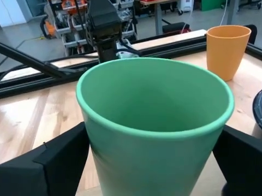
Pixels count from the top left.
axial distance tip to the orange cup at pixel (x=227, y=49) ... 0.251 metres
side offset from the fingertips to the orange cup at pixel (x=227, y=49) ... 0.171 metres to the right
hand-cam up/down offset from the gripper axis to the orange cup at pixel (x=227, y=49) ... 0.027 metres up
